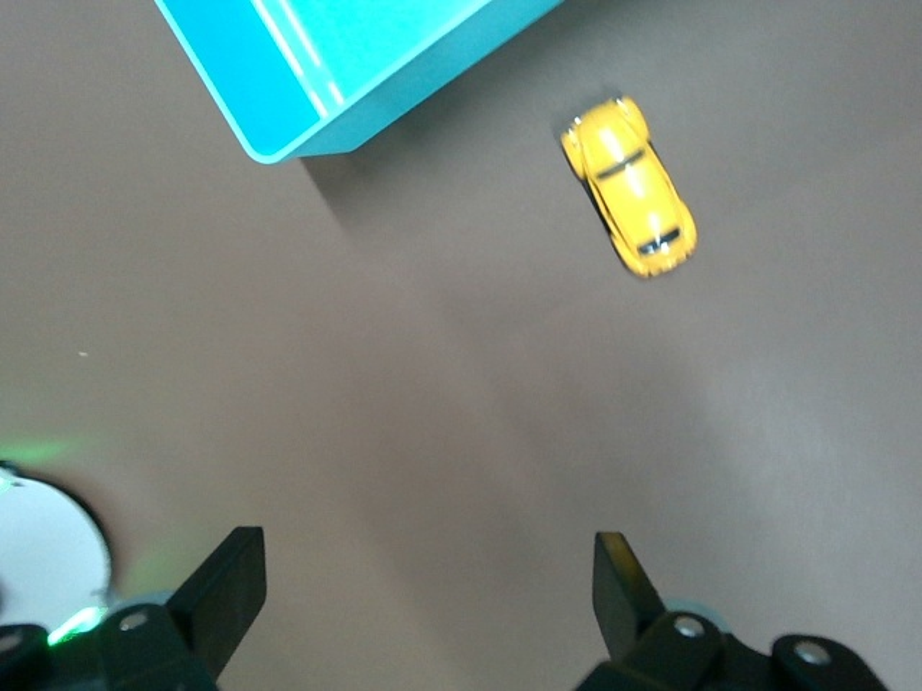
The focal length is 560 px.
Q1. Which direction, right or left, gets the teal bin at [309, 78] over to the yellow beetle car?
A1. Right

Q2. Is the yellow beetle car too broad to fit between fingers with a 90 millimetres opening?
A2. No

